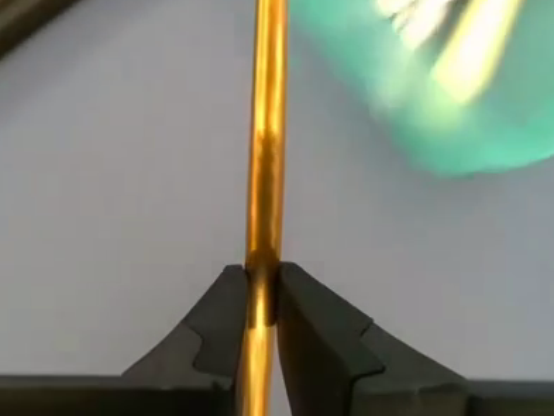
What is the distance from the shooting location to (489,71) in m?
0.24

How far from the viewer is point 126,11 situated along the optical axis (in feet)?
0.73

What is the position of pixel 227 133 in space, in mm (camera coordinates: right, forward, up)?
(-24, 218, 36)

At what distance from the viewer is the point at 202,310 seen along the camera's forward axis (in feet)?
0.26

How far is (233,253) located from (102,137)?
0.08 m

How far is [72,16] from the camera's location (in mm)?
220

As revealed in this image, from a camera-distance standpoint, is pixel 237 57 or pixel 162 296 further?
pixel 237 57

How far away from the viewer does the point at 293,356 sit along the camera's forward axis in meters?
0.09

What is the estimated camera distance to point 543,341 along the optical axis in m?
0.22

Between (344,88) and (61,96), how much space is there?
0.14m

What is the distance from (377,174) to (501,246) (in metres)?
0.06

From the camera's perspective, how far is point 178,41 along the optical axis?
0.732 ft

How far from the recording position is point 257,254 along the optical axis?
0.330 feet

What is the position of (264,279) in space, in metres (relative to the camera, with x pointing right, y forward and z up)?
(-0.003, 0.101, -0.016)

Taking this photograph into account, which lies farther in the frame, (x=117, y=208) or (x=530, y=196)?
(x=530, y=196)

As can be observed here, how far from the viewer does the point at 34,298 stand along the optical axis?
0.20m

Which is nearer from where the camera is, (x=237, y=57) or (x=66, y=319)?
(x=66, y=319)

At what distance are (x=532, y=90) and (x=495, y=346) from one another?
4.83 inches

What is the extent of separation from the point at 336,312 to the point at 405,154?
15.8cm

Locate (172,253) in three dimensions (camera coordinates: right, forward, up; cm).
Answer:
(-4.8, 20.6, -2.1)

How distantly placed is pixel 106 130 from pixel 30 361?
112mm
